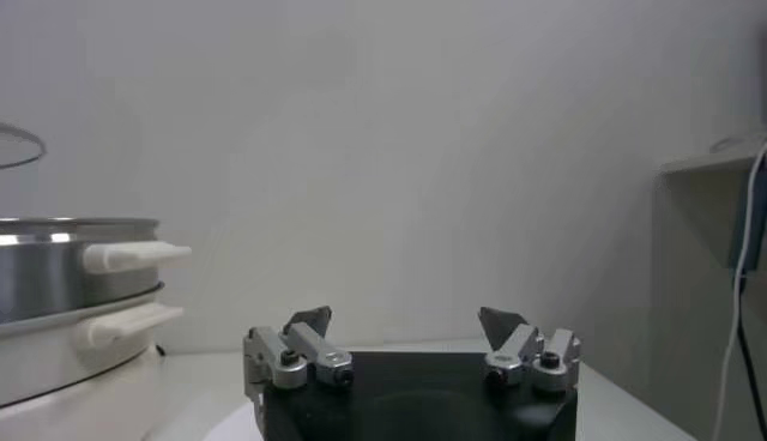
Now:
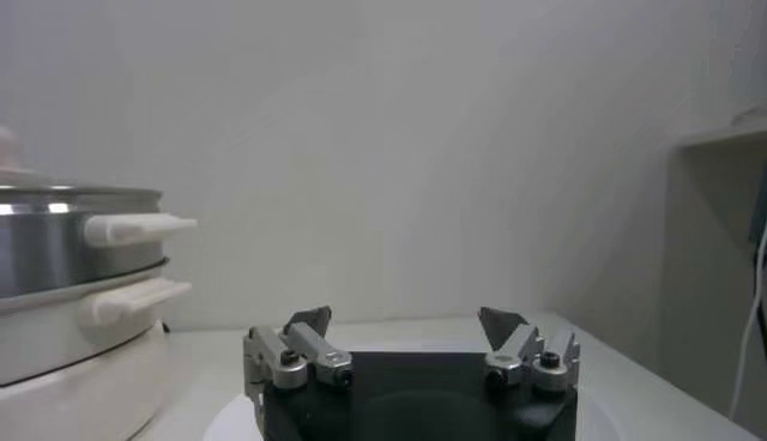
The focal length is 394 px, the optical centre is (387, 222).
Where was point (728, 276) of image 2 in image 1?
[716, 299]
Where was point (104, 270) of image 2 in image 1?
[101, 295]
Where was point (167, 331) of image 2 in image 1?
[162, 354]
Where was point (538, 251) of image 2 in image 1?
[528, 274]
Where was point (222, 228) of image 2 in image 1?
[218, 252]
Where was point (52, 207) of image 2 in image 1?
[54, 237]
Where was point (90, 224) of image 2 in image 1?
[88, 252]
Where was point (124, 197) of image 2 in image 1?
[121, 225]
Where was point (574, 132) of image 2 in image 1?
[560, 159]
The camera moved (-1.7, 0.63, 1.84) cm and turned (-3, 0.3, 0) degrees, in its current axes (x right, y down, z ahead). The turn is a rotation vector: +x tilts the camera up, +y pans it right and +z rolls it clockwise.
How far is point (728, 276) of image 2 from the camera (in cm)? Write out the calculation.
Match in image 1: (716, 299)
Lens distortion: small
Without the rotation = (716, 299) rotated by (3, -0.3, 0) degrees = (710, 277)
Shift in x = 710 - 728 = -18 px
Pixels from centre = 710 - 387 = 323 px
Depth = (focal length * move right - pixels from centre * move ahead) / shift = (394 * (-1.7) - 323 * 1.84) / (-18) = (-669.8 - 594.32) / (-18) = -1264.12 / (-18) = 70.2 cm
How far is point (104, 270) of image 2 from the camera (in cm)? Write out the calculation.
Match in image 1: (101, 295)
Lens distortion: small
Without the rotation = (101, 295) rotated by (3, -0.3, 0) degrees = (100, 274)
Shift in x = 100 - 104 = -4 px, too small to triangulate
Depth: about 30.6 cm
